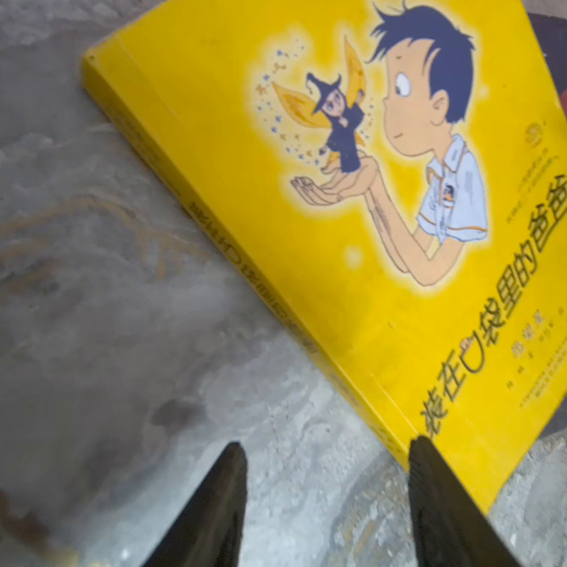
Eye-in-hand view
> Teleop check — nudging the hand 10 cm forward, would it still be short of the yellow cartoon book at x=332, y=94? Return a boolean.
false
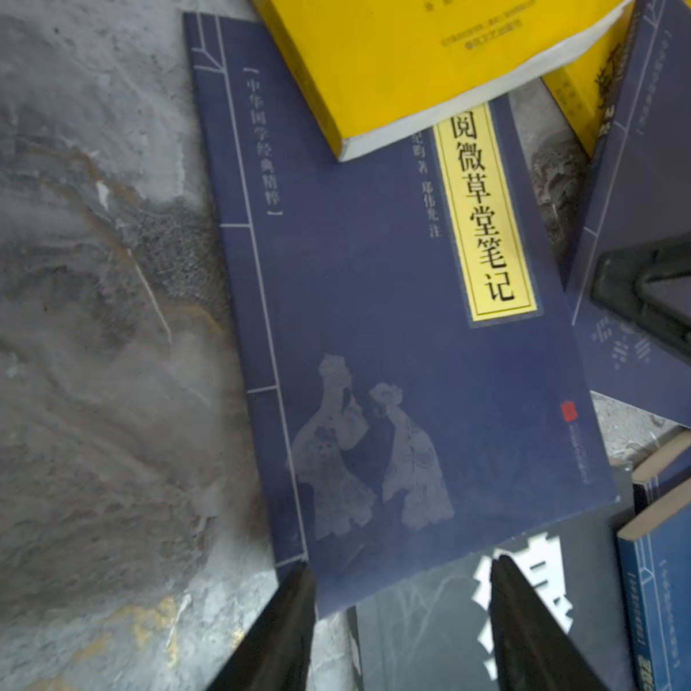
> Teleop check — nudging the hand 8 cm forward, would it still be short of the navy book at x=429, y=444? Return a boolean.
false
